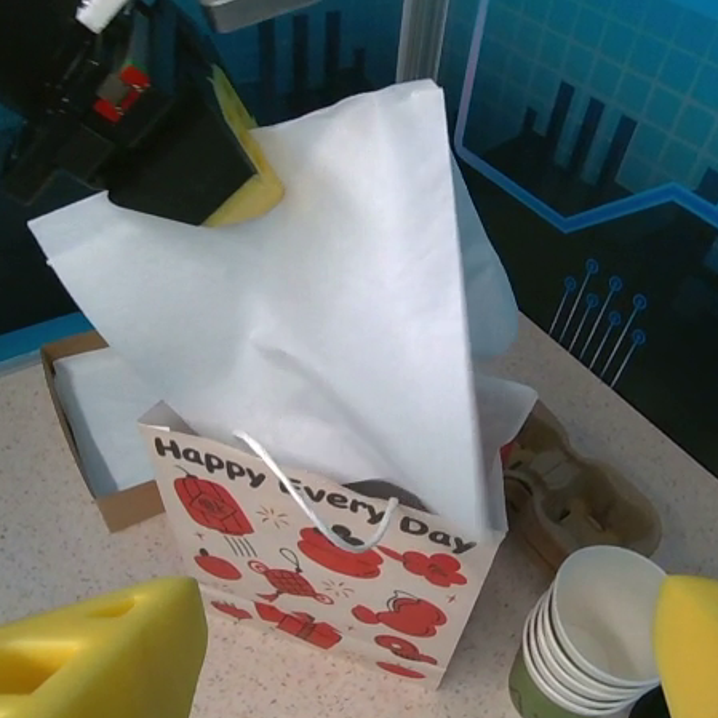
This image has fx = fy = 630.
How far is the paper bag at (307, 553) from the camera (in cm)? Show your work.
True size ~ 20.8 cm
Opposite edges: (163, 499), (468, 615)
Size in the image = sqrt((468 - 163)**2 + (615 - 499)**2) = 326 px
Distance = focal length * true size / size in the image = 630 * 20.8 / 326 = 40.2 cm
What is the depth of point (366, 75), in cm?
80.7
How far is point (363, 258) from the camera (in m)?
0.273
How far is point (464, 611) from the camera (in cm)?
39.3
